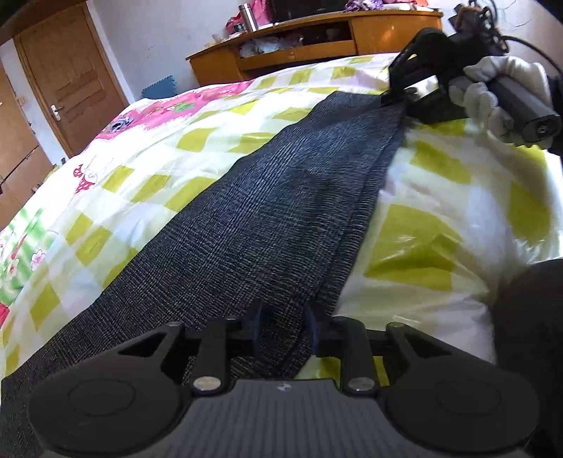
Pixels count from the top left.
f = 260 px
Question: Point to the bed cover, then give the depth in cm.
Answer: [440, 197], 17 centimeters

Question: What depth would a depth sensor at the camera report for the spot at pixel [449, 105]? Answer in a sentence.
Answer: Relative to the camera, the spot at pixel [449, 105] sits at a depth of 22 centimeters.

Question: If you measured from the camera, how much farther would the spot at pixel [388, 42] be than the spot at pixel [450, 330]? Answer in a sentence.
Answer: The camera's distance to the spot at pixel [388, 42] is greater than its distance to the spot at pixel [450, 330] by 61 centimeters.

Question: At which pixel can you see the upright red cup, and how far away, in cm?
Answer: The camera can't see the upright red cup from here.

